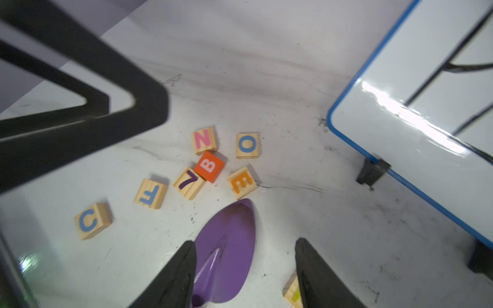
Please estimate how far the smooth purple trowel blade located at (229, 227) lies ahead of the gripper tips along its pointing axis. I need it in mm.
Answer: 78 millimetres
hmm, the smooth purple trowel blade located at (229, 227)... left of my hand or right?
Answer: Left
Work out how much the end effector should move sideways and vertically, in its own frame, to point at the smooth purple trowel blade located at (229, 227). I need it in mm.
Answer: 18 millimetres to the left, 73 millimetres down
